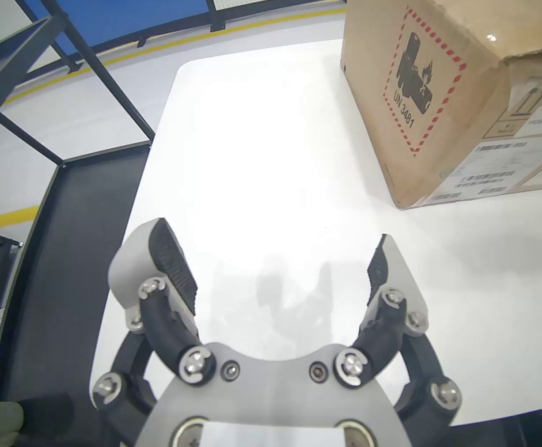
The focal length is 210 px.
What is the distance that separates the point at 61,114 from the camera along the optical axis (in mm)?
1516

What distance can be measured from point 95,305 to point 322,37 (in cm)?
208.4

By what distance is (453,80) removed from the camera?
132mm

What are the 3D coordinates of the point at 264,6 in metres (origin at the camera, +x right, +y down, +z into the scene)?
(-0.060, -1.870, 1.713)

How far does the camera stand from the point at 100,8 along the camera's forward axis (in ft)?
4.97

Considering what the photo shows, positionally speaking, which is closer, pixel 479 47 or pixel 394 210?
pixel 479 47

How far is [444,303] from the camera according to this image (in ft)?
0.64

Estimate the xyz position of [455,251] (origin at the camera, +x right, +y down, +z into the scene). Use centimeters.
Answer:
(19.6, 3.0, 21.4)

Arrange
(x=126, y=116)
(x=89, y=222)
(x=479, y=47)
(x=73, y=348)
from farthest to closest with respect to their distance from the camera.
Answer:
1. (x=126, y=116)
2. (x=89, y=222)
3. (x=73, y=348)
4. (x=479, y=47)

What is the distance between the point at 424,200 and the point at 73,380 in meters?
0.68

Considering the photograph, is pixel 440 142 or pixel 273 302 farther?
pixel 273 302

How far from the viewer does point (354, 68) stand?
30.6cm

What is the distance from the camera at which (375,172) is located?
270mm

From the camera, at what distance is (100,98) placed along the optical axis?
1.54 metres

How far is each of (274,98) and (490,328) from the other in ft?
1.35

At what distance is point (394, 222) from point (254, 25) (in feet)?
7.48

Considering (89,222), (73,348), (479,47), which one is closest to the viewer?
(479,47)

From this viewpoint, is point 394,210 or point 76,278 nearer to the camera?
point 394,210

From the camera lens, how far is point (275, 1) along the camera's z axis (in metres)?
1.68

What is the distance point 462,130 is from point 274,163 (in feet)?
0.67

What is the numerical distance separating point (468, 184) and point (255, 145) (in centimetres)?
26.2

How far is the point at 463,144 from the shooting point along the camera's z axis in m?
0.15

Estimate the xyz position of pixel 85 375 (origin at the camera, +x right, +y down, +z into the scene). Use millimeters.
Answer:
(-370, 303, 392)
